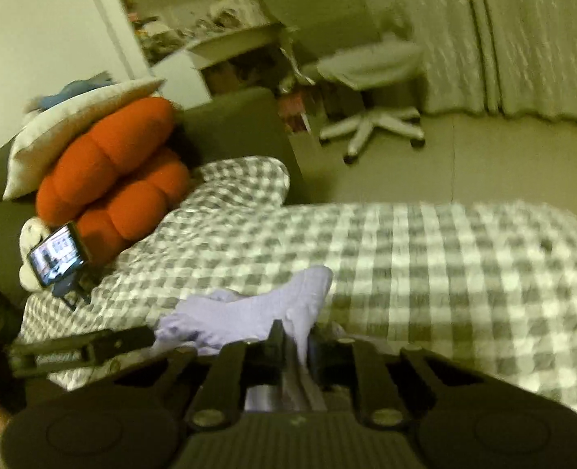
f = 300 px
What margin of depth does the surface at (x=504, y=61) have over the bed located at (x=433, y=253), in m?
0.800 meters
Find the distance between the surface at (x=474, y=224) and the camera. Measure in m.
0.280 meters
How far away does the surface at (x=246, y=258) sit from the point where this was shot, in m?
0.366 meters
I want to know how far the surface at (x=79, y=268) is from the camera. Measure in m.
0.433 meters
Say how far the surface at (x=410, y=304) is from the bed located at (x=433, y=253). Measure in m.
0.064 meters
